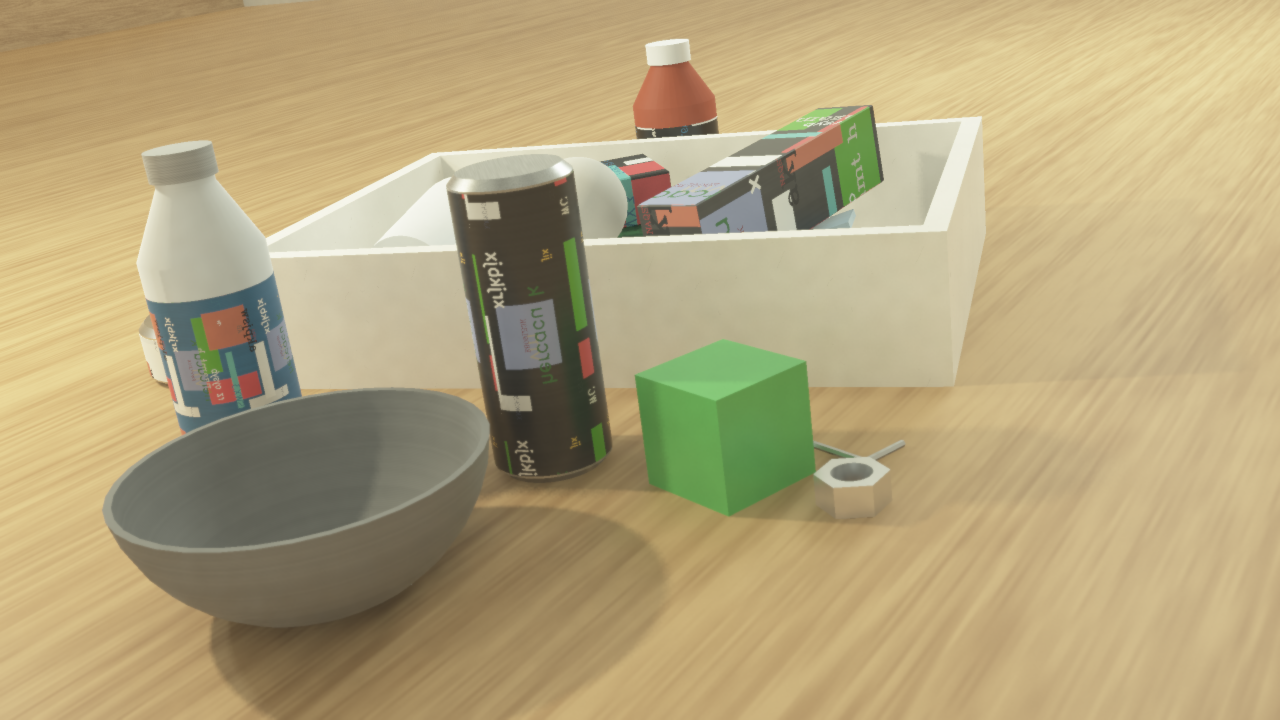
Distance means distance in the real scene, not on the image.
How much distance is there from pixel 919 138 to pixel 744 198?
190 millimetres

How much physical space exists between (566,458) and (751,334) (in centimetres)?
12.4

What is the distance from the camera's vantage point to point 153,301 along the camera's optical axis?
22.68 inches

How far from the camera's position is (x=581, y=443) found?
560 mm

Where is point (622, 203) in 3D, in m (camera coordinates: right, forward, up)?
(-0.010, 0.739, 0.088)

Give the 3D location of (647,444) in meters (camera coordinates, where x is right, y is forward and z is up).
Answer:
(0.003, 0.544, -0.035)

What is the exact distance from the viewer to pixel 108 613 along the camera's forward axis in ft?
1.65

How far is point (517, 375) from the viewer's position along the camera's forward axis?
21.48 inches

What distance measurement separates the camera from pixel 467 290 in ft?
1.79

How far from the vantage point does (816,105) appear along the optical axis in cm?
135.2

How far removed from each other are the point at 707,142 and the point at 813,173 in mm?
144

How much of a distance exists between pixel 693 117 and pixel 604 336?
11.37 inches

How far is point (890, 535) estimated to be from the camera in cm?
48.5

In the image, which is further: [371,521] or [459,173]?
[459,173]

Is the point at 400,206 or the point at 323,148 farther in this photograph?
the point at 323,148

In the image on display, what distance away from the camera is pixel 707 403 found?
0.50 metres

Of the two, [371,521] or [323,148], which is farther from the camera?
[323,148]

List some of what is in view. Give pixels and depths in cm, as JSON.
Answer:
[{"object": "bottle", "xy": [210, 293], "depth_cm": 56.9}, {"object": "nut", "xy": [853, 487], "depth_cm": 49.6}]
